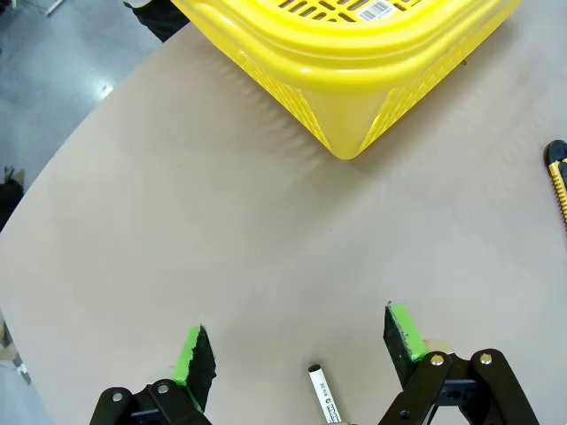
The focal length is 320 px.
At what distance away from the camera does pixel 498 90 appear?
0.236m

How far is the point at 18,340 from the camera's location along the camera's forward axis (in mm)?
286

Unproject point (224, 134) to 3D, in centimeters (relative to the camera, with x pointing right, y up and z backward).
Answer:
(-5.0, 7.1, -27.1)

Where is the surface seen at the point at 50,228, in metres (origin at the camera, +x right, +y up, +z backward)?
(-0.261, -0.015, -0.294)

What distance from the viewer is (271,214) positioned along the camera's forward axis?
0.254m

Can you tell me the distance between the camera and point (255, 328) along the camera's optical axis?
24.3 cm

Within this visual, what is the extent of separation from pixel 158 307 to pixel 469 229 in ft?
0.883

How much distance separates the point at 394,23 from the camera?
0.096 metres

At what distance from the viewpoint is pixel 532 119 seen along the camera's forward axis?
0.226 metres

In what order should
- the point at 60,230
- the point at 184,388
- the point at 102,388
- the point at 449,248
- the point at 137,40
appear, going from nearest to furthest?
the point at 184,388 < the point at 449,248 < the point at 102,388 < the point at 60,230 < the point at 137,40

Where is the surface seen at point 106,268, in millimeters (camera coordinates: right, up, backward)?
(-168, -51, -273)

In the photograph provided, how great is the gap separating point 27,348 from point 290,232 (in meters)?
0.357

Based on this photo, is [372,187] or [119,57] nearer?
[372,187]

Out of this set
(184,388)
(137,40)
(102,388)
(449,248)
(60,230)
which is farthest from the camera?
(137,40)

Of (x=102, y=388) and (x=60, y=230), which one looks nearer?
(x=102, y=388)

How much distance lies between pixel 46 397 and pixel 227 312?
0.934 feet

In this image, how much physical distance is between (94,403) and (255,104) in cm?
34.7

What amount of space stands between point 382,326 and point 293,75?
0.636 ft

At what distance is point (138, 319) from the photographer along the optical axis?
0.261 m

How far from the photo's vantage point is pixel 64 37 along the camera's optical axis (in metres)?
1.622

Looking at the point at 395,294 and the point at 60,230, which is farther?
the point at 60,230

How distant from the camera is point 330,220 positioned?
246 millimetres

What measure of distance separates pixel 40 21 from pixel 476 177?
10.205 ft
